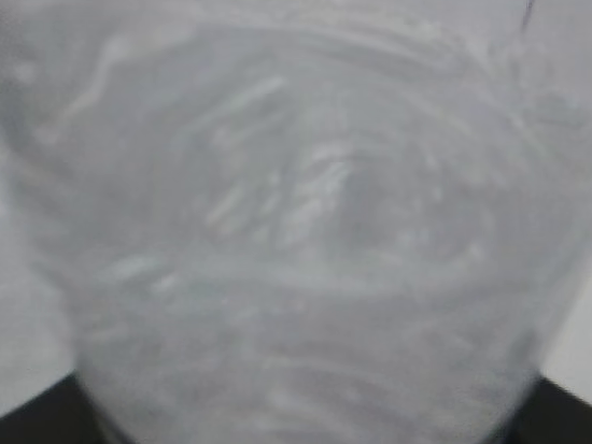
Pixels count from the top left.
### Let me know the depth of point (565, 343).
15.8 inches.

### Looking at this photo, what's the depth of point (576, 384)?
14.6 inches.

### How far off is point (575, 369) from whoever took this picture?
15.0 inches.

### If you stretched a string from point (576, 384) straight to point (565, 343), how long would it be?
1.5 inches.

### Find the distance between point (586, 362) and the camera.
15.2 inches.

### How far are point (586, 362) and point (575, 369) from each other?
0.5 inches.

